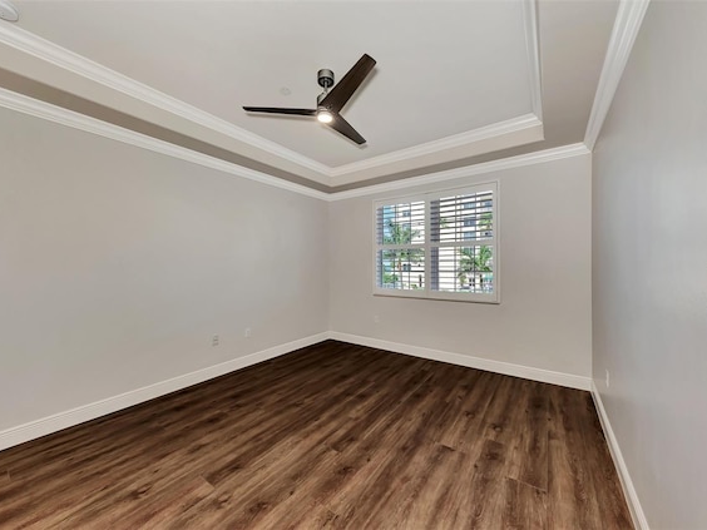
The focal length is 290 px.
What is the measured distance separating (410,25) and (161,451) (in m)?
3.28

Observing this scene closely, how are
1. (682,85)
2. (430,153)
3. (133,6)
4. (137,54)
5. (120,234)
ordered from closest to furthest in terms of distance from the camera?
(682,85) < (133,6) < (137,54) < (120,234) < (430,153)

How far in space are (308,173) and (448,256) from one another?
2.22 m

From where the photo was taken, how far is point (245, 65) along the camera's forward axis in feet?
7.12

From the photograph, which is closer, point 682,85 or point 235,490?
point 682,85

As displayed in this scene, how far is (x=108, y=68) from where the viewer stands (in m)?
2.20

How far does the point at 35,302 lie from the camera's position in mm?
2254

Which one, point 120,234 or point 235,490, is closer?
point 235,490

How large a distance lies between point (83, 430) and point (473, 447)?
301 centimetres

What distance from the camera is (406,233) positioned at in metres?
4.32

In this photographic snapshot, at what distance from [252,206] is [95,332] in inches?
82.1

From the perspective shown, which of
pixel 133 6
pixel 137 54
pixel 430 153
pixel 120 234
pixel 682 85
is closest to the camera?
pixel 682 85

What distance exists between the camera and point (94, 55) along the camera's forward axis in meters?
2.07

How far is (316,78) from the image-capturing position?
2.30m

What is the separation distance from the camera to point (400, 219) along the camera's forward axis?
439 centimetres

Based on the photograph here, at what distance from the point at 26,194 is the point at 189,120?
4.45 ft

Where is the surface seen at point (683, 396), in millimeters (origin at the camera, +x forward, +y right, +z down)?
(1005, 1138, 453)

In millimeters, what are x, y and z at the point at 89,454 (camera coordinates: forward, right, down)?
(2047, -1829, 1312)

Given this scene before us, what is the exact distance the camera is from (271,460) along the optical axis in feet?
6.47

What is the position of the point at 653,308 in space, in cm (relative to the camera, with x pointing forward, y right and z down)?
(127, 130, 19)

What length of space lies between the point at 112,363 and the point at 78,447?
0.69 m

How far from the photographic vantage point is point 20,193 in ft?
7.18
